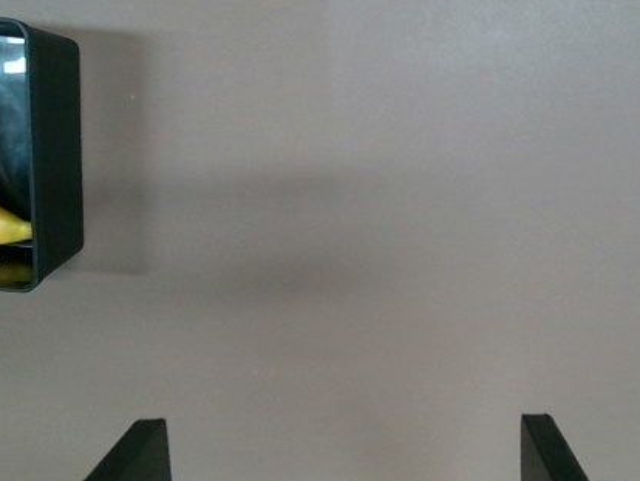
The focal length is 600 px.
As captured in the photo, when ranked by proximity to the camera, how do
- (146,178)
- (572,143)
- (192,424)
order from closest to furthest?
(572,143)
(146,178)
(192,424)

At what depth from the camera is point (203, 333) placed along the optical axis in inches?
26.58

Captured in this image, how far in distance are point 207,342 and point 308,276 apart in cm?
13.7

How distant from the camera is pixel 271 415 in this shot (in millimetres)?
690

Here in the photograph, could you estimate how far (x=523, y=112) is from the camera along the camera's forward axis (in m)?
0.568

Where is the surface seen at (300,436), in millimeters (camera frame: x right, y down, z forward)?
(-20, 221, 692)

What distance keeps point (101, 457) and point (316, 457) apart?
0.818 feet

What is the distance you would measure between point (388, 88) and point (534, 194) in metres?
0.181

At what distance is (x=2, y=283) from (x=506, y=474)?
56.0 centimetres

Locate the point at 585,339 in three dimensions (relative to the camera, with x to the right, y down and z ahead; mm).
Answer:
(283, 106, 617)

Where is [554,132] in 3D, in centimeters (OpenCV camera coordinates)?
(23.2, -10.7, 56.9)

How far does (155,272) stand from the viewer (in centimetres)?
66.5

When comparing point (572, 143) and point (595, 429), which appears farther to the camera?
point (595, 429)

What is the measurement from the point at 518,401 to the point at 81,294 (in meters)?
0.491

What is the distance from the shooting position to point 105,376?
0.705 meters

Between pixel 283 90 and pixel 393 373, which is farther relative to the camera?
pixel 393 373

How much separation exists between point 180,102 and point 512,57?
0.334m

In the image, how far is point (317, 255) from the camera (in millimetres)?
635

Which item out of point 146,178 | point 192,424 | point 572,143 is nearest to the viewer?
point 572,143

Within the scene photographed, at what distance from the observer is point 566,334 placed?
2.030ft

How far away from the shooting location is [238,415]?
2.280 ft

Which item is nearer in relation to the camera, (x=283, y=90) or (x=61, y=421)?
(x=283, y=90)

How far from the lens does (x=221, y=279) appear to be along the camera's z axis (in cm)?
65.6
